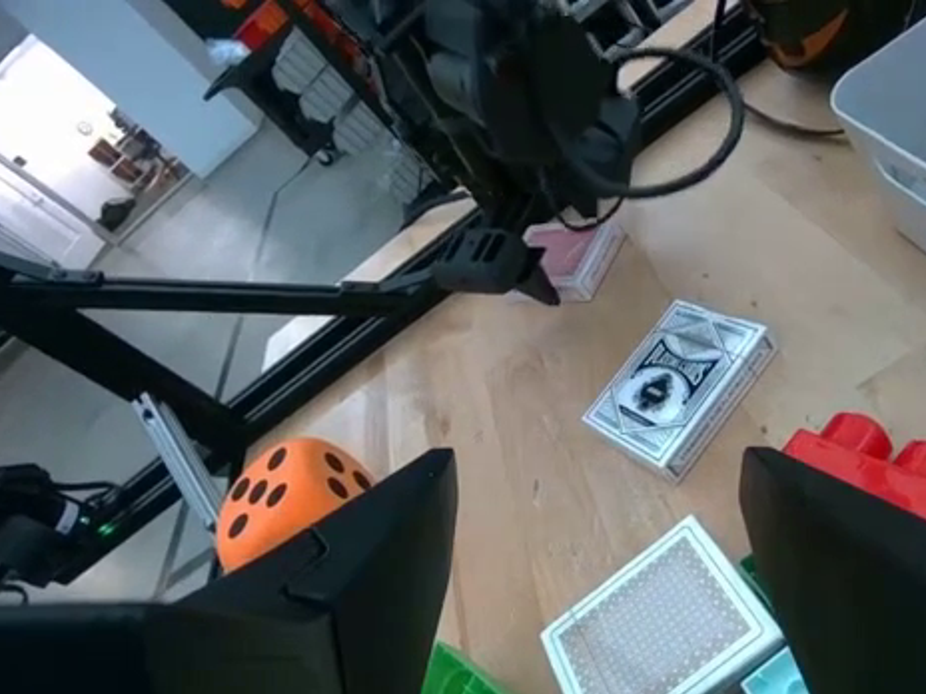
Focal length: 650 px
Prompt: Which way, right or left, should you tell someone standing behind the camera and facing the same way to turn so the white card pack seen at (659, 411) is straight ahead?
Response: Right

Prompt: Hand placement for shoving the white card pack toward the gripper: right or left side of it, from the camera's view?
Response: Right

